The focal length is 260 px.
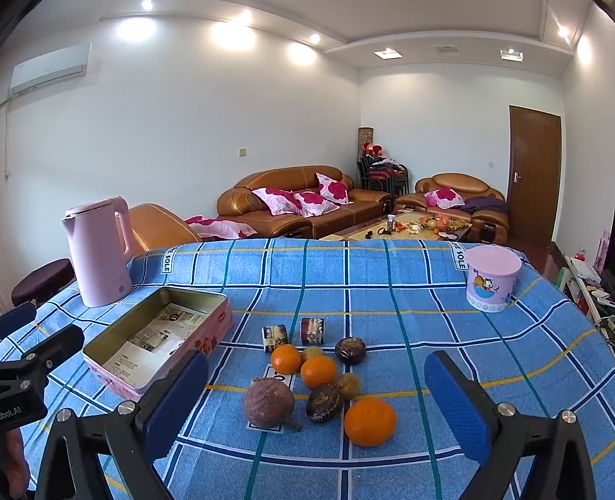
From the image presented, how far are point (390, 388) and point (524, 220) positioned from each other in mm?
4240

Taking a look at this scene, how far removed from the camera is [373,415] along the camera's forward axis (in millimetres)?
184

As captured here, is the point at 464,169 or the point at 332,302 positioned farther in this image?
the point at 464,169

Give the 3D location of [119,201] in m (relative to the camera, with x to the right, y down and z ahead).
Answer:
(-0.447, -0.128, 0.498)

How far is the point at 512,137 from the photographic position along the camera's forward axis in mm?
2749

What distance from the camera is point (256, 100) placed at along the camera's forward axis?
2.698 m

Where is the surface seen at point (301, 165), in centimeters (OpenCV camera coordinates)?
(-8.2, -116.5, 344.1)

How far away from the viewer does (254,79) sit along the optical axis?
2591mm

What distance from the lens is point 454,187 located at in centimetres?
322.8

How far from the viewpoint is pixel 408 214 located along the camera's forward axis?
2356 millimetres

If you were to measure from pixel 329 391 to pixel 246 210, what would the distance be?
2415 millimetres

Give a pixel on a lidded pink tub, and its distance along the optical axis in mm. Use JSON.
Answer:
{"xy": [492, 277], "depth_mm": 329}

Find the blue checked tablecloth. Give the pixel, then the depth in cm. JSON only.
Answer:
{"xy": [397, 281], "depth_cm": 45.2}

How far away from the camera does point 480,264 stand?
35.0 centimetres

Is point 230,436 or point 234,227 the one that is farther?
point 234,227

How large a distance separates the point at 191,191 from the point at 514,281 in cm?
263.2

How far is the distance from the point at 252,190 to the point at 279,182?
0.399 m

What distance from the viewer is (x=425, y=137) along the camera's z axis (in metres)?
3.654

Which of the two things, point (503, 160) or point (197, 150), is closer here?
point (197, 150)
